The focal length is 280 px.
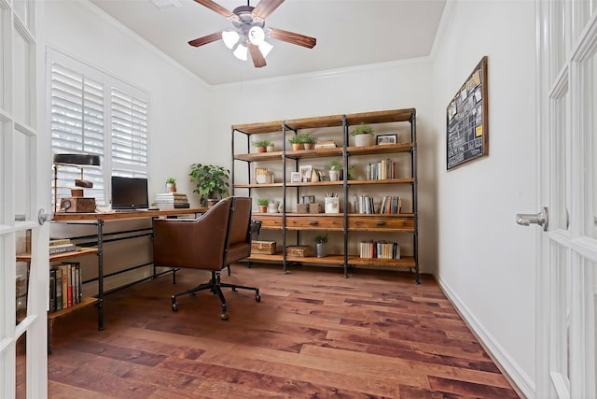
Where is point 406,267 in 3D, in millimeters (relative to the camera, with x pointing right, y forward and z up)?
(1291, 3395, -816)

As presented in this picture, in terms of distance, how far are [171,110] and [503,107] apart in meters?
3.37

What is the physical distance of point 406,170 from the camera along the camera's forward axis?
3.45 meters

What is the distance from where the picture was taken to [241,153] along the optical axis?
405cm

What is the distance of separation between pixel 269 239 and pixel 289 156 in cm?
118

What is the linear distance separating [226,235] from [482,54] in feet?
6.84

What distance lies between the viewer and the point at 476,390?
1.28 metres

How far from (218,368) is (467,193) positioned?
195 centimetres

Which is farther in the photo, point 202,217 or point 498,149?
point 202,217

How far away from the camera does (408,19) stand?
104 inches

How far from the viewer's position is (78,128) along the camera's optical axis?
2404mm

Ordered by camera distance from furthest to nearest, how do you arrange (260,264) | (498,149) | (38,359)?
1. (260,264)
2. (498,149)
3. (38,359)

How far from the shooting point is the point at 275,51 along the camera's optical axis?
10.6 ft

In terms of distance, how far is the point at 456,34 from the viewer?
2320 mm

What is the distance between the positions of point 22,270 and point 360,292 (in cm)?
237

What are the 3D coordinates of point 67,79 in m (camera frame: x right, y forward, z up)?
(-1.89, 2.32, 0.98)

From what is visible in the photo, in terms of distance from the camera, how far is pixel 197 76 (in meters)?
3.88

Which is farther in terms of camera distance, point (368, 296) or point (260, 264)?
point (260, 264)

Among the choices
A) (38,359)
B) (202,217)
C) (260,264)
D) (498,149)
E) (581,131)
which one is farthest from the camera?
(260,264)

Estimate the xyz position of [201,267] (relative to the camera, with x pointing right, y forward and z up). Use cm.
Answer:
(-73, 216, -52)

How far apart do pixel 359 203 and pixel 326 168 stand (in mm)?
659

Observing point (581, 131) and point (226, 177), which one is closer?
point (581, 131)

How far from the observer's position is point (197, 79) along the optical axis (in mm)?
3928
